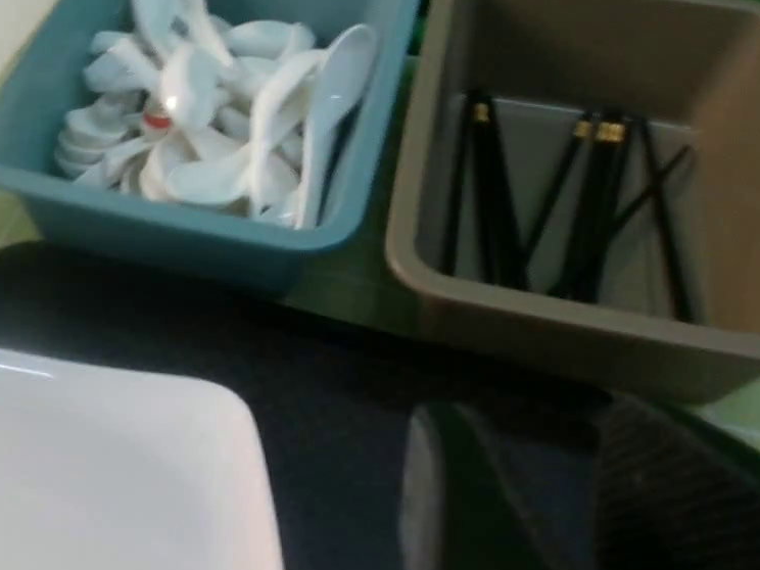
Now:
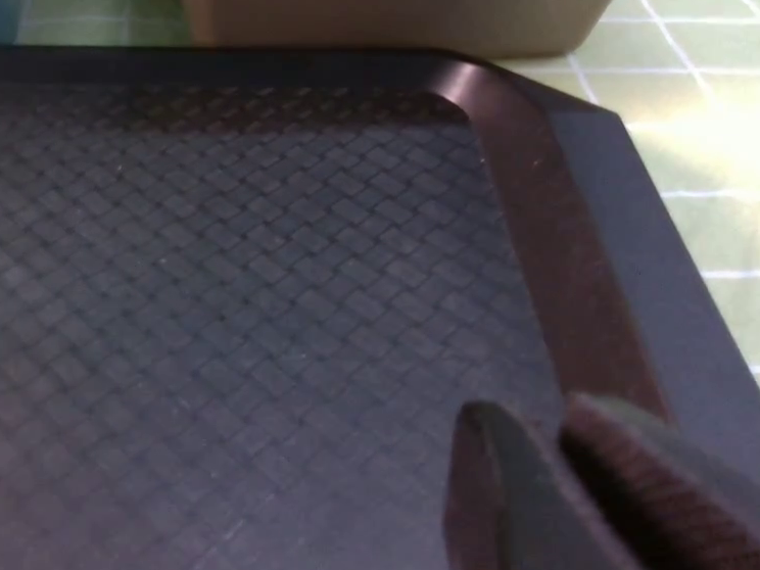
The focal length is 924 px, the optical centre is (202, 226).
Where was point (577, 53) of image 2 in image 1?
[715, 404]
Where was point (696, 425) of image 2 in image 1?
out of view
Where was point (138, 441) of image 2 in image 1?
out of view
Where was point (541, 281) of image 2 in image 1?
out of view
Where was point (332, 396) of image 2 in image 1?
out of view
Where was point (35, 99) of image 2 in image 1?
[296, 352]
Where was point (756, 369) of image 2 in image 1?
out of view
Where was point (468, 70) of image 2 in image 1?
hidden
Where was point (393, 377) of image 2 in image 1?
out of view
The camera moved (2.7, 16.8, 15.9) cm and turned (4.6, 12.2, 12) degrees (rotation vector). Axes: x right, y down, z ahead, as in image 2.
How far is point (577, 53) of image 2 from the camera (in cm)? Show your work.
Match in image 1: (715, 404)
Lens distortion: small
With the camera's turn undone = (715, 404) rotated by (-4.6, -12.2, -12) degrees = (518, 379)
Parallax in y = 379 - 53 = 326 px
Pixels from centre = 379 - 226 = 153 px
Depth = (focal length · move down - pixels from centre · move ahead) / parallax = (924 · 16.8 - 153 · 15.9) / 326 = (15523.2 - 2432.7) / 326 = 13090.5 / 326 = 40.2 cm
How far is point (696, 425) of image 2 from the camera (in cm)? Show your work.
Match in image 1: out of view, so can't triangulate
Depth ≈ 22.4 cm
